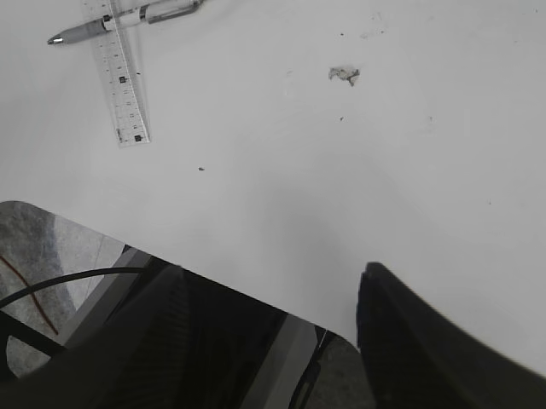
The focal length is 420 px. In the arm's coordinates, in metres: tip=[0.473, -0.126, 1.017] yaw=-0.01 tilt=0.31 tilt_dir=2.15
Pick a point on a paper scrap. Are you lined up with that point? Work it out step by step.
Paper scrap: pixel (343, 74)
Where the gripper would land: (313, 172)
Error right in the image ≈ 0.022 m
Error up in the image ≈ 0.078 m
Image right, in the arm's axes = (cos(yaw), sin(yaw)) = (cos(-0.01), sin(-0.01)) = (1.000, -0.010)
Image up, in the arm's axes = (-sin(yaw), cos(yaw)) = (0.010, 1.000)
Move = error right × image right + error up × image up = 0.022 × (1.000, -0.010) + 0.078 × (0.010, 1.000) = (0.023, 0.078) m
Goal = tip + move = (0.473, -0.126) + (0.023, 0.078) = (0.496, -0.048) m
Length of the move = √(0.023² + 0.078²) = 0.081 m
Lined up (within 0.02 m)? 0.081 ≥ 0.02, so no
